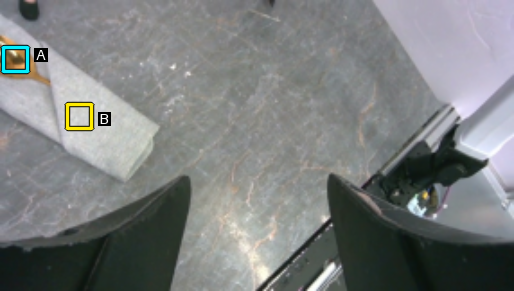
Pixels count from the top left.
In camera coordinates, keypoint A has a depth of 30 cm.
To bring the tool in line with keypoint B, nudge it left.
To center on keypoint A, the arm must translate left.
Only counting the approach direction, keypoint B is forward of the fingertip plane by 15 cm.
